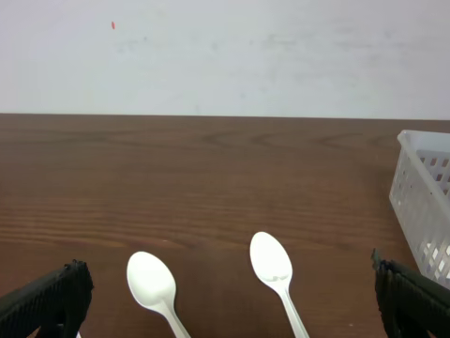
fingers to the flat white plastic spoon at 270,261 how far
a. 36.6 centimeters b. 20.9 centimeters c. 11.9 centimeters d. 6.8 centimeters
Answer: b
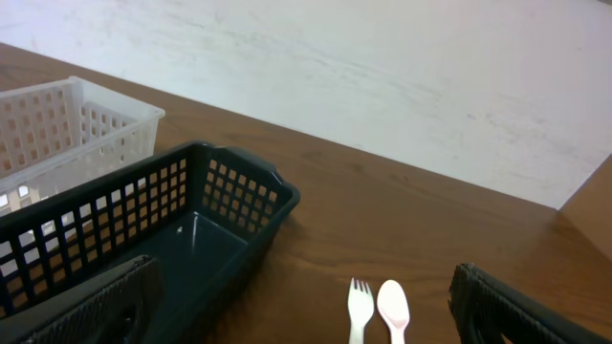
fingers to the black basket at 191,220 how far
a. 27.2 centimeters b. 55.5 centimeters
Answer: a
